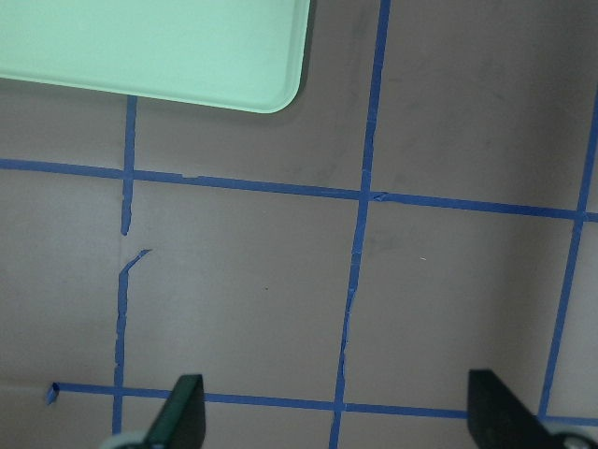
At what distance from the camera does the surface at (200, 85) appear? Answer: 43.1 centimeters
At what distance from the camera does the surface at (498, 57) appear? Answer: 43.9 centimeters
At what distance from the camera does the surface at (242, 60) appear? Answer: 42.9 centimeters
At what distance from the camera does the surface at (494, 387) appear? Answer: 13.0 centimeters
